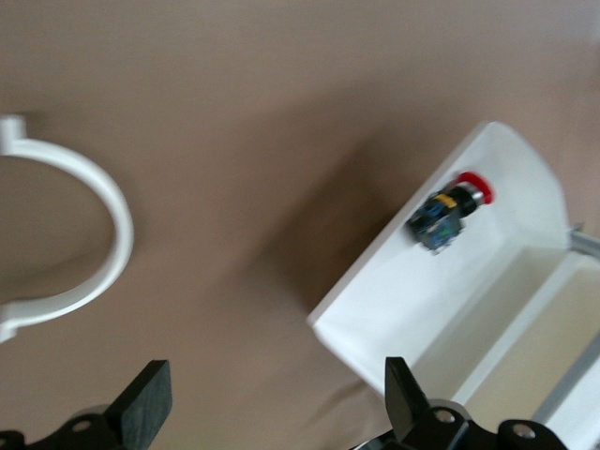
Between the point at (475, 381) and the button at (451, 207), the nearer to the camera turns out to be the button at (451, 207).
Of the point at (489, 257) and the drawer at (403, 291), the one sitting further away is the point at (489, 257).
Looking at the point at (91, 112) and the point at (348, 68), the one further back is the point at (348, 68).
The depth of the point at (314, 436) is 68.3 centimetres.
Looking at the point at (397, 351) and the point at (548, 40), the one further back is the point at (548, 40).
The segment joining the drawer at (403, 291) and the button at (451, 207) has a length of 10.5 centimetres.
